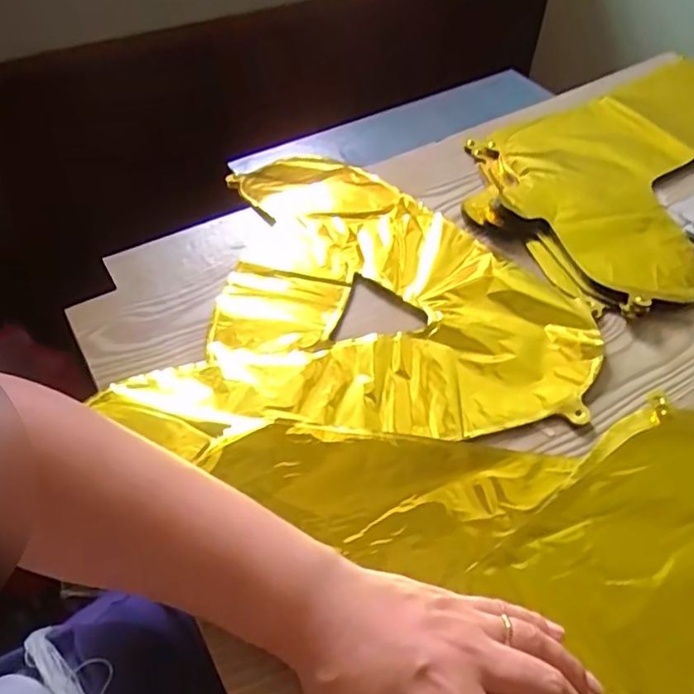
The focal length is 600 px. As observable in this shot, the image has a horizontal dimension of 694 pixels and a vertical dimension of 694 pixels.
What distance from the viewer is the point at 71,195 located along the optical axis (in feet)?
2.285

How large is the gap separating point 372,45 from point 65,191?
1.988 feet

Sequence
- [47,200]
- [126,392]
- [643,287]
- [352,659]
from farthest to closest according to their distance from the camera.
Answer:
[47,200], [643,287], [126,392], [352,659]

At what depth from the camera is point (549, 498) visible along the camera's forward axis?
37.9cm

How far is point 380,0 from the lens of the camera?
3.239 feet

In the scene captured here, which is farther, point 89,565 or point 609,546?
point 609,546

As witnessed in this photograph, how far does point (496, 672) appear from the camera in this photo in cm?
27.6

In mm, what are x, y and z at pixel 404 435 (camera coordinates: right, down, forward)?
(38, 58, 398)

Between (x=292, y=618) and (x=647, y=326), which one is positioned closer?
(x=292, y=618)

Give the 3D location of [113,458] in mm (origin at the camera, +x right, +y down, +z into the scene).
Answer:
(-113, 54, 291)

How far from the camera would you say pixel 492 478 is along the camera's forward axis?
38.4cm

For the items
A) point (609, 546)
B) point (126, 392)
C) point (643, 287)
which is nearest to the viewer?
point (609, 546)

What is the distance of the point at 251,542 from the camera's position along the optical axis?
0.290 metres

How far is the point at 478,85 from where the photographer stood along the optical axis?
759mm

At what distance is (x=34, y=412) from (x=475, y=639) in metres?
0.243

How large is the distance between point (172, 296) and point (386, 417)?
201 millimetres

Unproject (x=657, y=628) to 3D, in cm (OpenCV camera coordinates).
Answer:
(16.9, 15.3, 33.1)

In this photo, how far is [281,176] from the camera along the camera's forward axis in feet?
1.930

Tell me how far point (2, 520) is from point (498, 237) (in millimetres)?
433

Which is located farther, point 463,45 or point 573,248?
point 463,45

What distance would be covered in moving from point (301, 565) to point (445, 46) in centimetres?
105.9

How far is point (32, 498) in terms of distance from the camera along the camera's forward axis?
287mm

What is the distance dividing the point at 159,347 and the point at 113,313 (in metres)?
0.055
